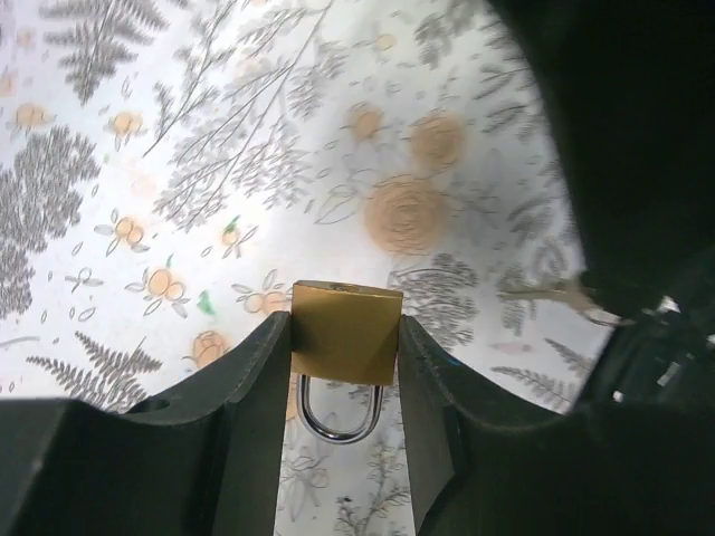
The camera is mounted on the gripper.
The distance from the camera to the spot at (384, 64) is 23 centimeters.
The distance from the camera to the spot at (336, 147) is 23 centimeters.
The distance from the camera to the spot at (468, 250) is 21 centimeters.
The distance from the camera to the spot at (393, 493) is 19 centimeters.
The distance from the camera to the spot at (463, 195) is 21 centimeters.
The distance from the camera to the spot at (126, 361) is 21 centimeters.
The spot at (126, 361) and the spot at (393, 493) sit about 14 centimeters from each other.
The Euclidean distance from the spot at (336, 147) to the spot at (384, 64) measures 5 centimeters.
